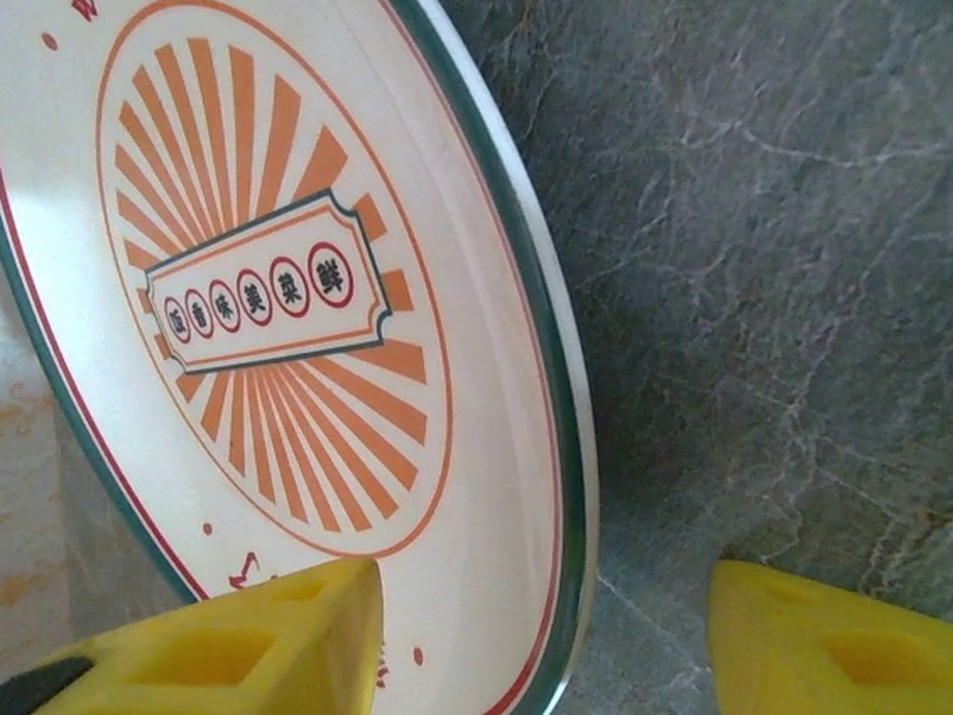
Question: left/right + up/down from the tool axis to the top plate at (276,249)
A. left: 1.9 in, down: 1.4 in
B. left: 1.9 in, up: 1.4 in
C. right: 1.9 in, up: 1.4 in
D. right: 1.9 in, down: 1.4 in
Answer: B

